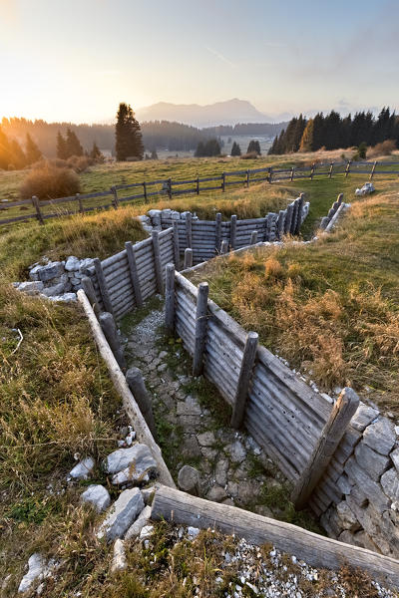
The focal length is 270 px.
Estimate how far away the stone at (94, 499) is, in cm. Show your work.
Edge pixels: (85, 489), (109, 505)
True span ≈ 28.4 cm
Apparent span = sqrt((109 - 85)^2 + (505 - 489)^2) = 29 px
Depth = focal length * true span / apparent span = 270 * 28.4 / 29 = 264.4 cm
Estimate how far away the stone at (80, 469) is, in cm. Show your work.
Edge pixels: (91, 457), (71, 478)
True span ≈ 32.4 cm
Apparent span = sqrt((91 - 71)^2 + (478 - 457)^2) = 29 px
Depth = focal length * true span / apparent span = 270 * 32.4 / 29 = 301.7 cm
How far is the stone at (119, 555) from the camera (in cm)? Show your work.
Edge pixels: (119, 538), (116, 571)
True span ≈ 26.1 cm
Apparent span = sqrt((119 - 116)^2 + (571 - 538)^2) = 33 px
Depth = focal length * true span / apparent span = 270 * 26.1 / 33 = 213.5 cm
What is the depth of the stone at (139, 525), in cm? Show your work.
Edge pixels: (150, 507), (125, 540)
True span ≈ 37.4 cm
Apparent span = sqrt((150 - 125)^2 + (540 - 507)^2) = 41 px
Depth = focal length * true span / apparent span = 270 * 37.4 / 41 = 246.3 cm
